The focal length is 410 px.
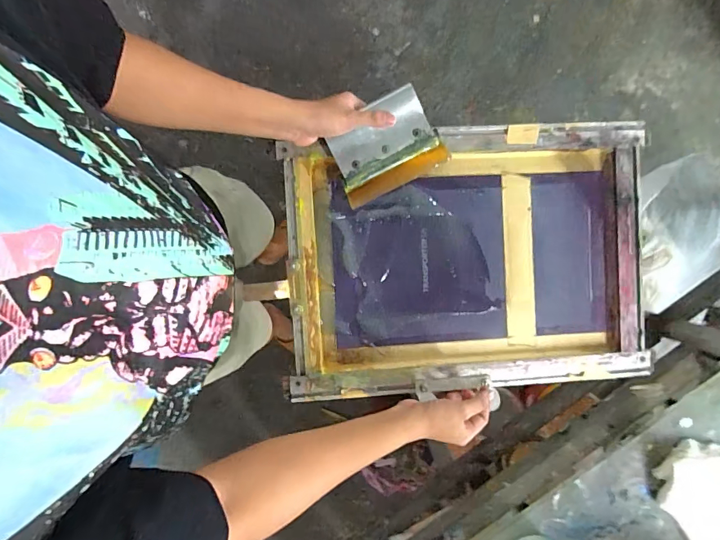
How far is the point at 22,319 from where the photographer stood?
231 millimetres

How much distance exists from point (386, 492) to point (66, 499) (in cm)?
118.3

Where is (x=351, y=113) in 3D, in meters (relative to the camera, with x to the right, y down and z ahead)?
(-0.012, -0.209, 0.542)

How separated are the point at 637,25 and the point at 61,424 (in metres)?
1.85

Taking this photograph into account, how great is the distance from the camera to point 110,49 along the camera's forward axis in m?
0.40

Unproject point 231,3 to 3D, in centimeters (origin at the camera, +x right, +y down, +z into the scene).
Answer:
(-46.3, -96.2, 147.2)

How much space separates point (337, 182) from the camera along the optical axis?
63.3cm

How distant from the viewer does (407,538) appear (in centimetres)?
72.6

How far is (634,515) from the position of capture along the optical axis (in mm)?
642

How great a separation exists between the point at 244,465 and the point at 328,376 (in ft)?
0.69

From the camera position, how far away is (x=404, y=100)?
22.21 inches

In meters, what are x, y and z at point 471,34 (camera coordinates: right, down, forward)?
(0.403, -0.848, 1.468)

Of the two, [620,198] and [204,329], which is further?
[620,198]

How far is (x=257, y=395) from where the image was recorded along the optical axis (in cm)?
155.6

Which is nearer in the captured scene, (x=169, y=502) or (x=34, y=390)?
(x=34, y=390)

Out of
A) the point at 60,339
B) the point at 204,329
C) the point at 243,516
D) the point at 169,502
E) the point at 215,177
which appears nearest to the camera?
the point at 60,339

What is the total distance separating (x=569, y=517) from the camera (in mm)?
639

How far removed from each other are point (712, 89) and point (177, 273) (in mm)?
1849

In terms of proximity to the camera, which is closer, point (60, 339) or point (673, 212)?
point (60, 339)

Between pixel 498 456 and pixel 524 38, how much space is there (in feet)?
4.54

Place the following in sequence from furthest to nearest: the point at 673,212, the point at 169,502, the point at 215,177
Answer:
the point at 673,212 > the point at 215,177 > the point at 169,502

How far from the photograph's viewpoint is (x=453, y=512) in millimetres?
708

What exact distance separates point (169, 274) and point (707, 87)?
1.84 m
